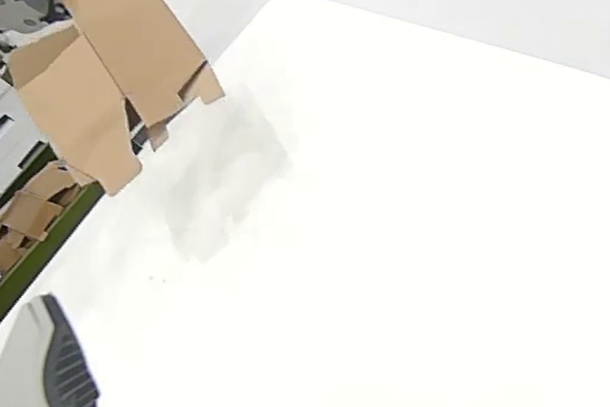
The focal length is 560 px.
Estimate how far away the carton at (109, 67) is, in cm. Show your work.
Physical size ≈ 15.4 cm
Endpoints: (41, 132), (169, 12)
Size in pixels = √((169 − 41)² + (132 − 12)²) = 175 px
Distance = focal length × physical size ÷ size in pixels = 560 × 15.4 ÷ 175 = 49.3 cm
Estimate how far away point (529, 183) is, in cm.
39.2
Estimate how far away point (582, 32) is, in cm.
128.3
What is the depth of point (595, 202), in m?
0.358
